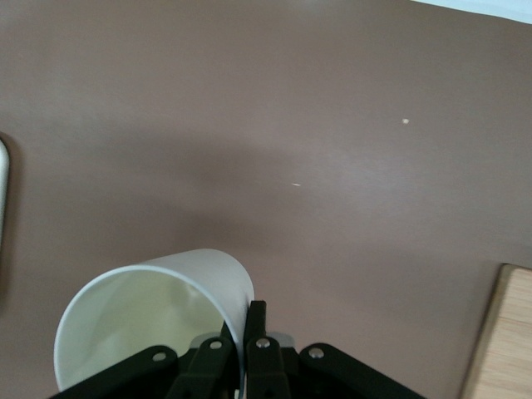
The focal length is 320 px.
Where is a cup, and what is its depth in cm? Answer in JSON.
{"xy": [170, 299], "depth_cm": 19.7}
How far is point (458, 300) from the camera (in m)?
0.339
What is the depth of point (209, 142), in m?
0.336
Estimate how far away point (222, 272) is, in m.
0.155
